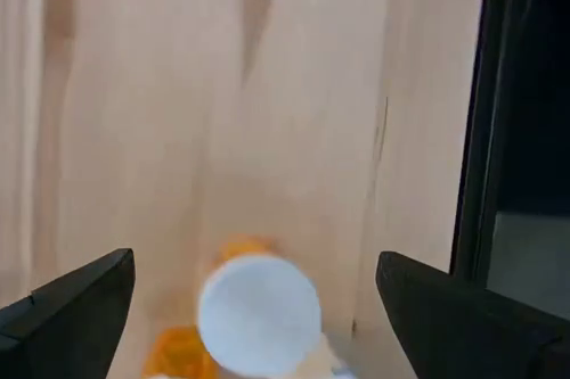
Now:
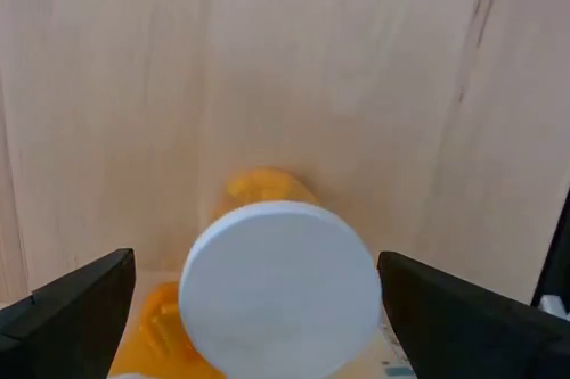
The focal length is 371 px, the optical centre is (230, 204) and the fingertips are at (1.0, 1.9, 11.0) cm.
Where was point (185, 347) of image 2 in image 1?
[193, 367]
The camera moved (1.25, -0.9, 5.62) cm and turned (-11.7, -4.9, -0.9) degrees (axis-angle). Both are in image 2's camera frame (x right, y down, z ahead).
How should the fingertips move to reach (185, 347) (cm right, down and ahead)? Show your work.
Match in image 1: (193, 367)
Lens distortion: small
Corrected for the turn = (193, 367) rotated by (11.7, 4.9, 0.9) degrees = (224, 282)
Disparity in y = 282 - 347 = -65 px
Pixels from centre = 282 - 204 = 78 px
Depth = (focal length * move down - pixels from centre * move ahead) / disparity = (371 * (-0.9) - 78 * 5.62) / (-65) = (-333.9 - 438.36) / (-65) = -772.26 / (-65) = 11.9 cm
Right of the camera = (x - centre x) * depth / focal length = (185 - 230) * 11.9 / 371 = -1.4 cm
Down from the camera = (y - centre y) * depth / focal length = (347 - 204) * 11.9 / 371 = 4.6 cm
From the fingertips = (right, down, depth) - fingertips = (-1.4, 4.6, 11.9) - (1.0, 1.9, 11.0) = (-2.4, 2.7, 0.9) cm
If I closed now, would that point be between the fingertips? no
